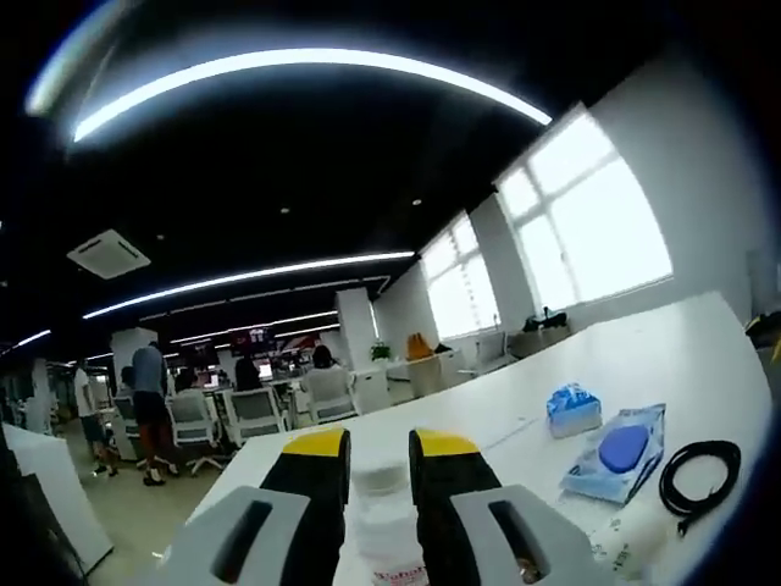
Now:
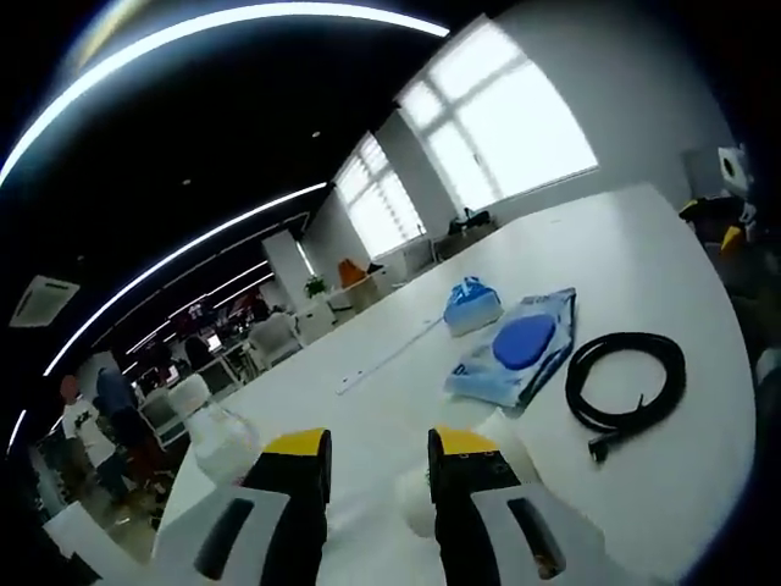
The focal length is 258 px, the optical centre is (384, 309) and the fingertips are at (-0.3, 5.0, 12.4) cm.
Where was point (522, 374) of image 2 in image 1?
[627, 476]
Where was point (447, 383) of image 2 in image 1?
[562, 482]
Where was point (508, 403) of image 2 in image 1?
[619, 500]
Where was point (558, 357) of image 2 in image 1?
[653, 462]
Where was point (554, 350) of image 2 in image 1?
[650, 457]
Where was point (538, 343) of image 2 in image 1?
[638, 451]
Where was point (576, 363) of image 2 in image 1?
[668, 466]
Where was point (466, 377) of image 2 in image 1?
[580, 477]
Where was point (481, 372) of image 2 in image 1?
[592, 474]
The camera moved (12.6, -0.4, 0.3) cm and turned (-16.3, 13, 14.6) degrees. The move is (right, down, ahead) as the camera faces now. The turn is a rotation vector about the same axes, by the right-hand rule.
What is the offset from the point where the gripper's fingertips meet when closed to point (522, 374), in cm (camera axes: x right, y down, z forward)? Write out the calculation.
Same point in image 1: (627, 476)
Lens distortion: too large to triangulate
Depth ≈ 24.1 cm
Right of the camera ≈ 14.7 cm
Down from the camera ≈ 6.9 cm
Offset = (right, down, depth) − fingertips = (14.7, 6.9, 24.1) − (-0.3, 5.0, 12.4) = (15.0, 1.9, 11.7) cm
If I closed now, would that point be between the fingertips? no
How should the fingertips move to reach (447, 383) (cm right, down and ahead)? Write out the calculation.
Same point in image 1: (562, 482)
Lens distortion: too large to triangulate
Depth ≈ 29.3 cm
Right of the camera ≈ 7.4 cm
Down from the camera ≈ 8.9 cm
Offset = (right, down, depth) − fingertips = (7.4, 8.9, 29.3) − (-0.3, 5.0, 12.4) = (7.7, 3.9, 16.9) cm
If I closed now, would that point be between the fingertips? no
